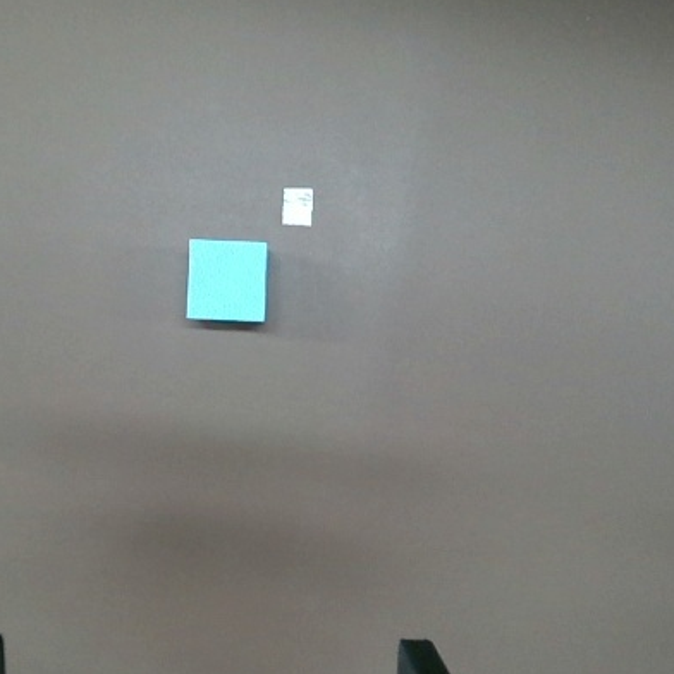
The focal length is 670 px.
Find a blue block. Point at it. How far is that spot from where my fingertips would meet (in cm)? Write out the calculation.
Where the fingertips would meet: pixel (204, 651), depth ≈ 16.4 cm
Blue block: pixel (227, 270), depth ≈ 52.7 cm
Ahead = object depth - fingertip depth = 52.7 - 16.4 = 36.3 cm
Right of the fingertips ≈ -0.4 cm
Down from the fingertips ≈ -16.4 cm
Straight-line distance = √(ahead² + right² + down²) = √(36.3² + (-0.4)² + (-16.4)²) = 39.8 cm
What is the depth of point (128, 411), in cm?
58.9
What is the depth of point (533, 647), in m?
0.607
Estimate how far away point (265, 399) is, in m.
0.584
